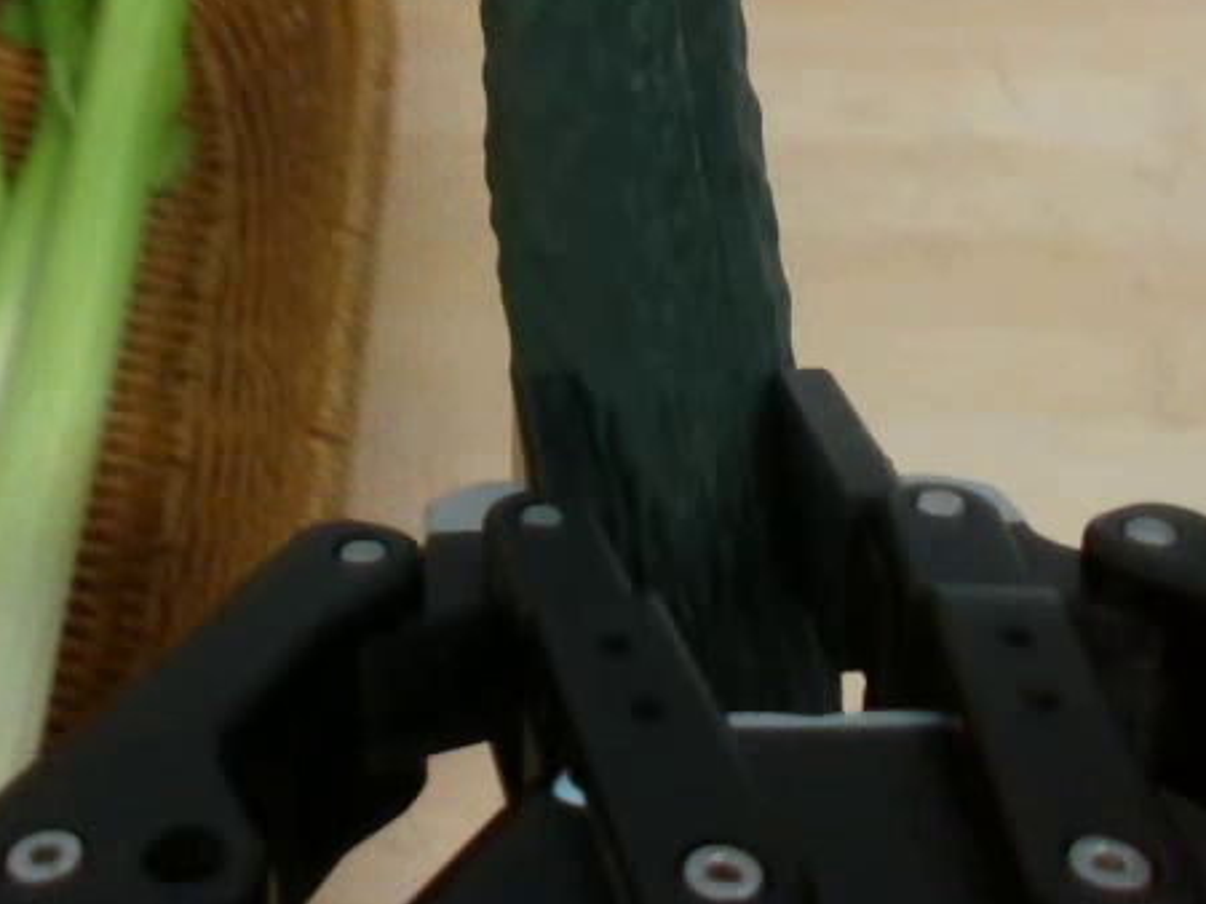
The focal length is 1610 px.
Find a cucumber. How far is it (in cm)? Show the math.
Location: (645, 295)
Opposite edges: (492, 201), (765, 166)
Size in pixels = √((765 − 492)² + (201 − 166)²) = 275 px
Actual size ≈ 3.4 cm
Depth = focal length × actual size ÷ size in pixels = 1610 × 3.4 ÷ 275 = 19.9 cm
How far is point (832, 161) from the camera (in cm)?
42.2
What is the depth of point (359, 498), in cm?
40.0
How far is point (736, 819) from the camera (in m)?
0.098
